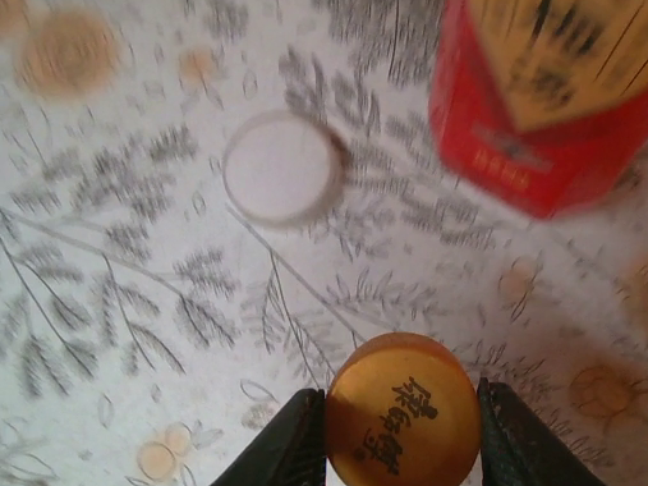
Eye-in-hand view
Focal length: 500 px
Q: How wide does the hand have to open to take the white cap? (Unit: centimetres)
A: 3.9
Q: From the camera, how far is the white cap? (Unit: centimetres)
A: 17.0
